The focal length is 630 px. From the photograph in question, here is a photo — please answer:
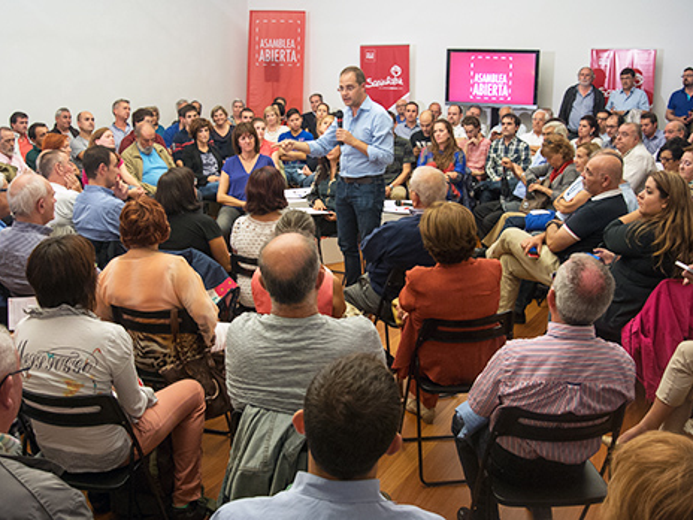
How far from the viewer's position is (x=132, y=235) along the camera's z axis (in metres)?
2.64

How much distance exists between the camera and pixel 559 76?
10.7 metres

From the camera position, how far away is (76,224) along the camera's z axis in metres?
3.84

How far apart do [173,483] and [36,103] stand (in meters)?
8.23

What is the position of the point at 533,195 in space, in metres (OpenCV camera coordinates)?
(1.66, -0.58, 5.68)

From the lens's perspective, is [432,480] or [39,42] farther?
[39,42]

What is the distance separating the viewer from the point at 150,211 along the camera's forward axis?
2.66 m

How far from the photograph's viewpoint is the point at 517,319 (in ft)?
15.7

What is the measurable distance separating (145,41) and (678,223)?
32.1 ft

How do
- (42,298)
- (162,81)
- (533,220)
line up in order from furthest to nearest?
1. (162,81)
2. (533,220)
3. (42,298)

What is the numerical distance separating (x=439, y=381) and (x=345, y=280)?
8.24 ft

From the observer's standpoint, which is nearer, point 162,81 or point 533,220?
point 533,220

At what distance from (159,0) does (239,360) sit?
10.5 meters

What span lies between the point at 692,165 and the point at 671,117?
5366 millimetres

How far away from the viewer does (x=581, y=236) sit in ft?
12.7

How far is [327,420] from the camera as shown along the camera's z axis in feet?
4.01

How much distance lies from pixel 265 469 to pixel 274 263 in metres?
0.60

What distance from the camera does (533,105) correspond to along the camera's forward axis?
10564 mm

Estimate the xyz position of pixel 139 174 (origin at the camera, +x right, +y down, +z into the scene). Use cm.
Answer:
(-201, -83, 604)

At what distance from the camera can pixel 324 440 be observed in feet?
4.00

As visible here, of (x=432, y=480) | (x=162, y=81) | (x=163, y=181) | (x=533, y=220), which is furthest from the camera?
(x=162, y=81)

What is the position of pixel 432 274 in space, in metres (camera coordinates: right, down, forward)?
(0.38, 0.06, 2.80)
